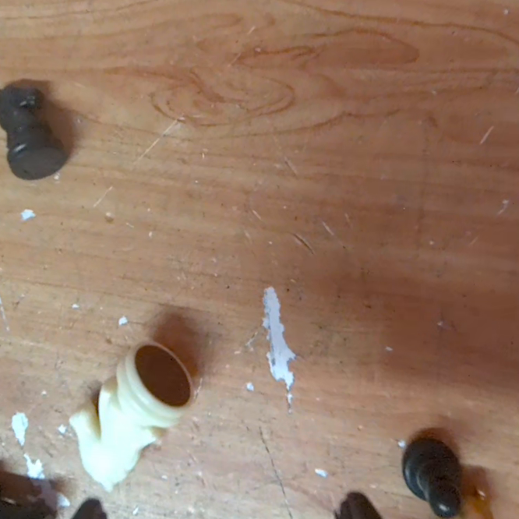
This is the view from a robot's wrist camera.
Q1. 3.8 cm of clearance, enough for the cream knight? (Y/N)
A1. Y

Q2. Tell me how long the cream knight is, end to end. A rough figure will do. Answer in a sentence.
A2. Lengthwise, the cream knight comes in at around 4 cm.

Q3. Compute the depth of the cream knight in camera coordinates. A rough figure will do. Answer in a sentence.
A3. In this image, the depth of the cream knight is roughly 15 cm.

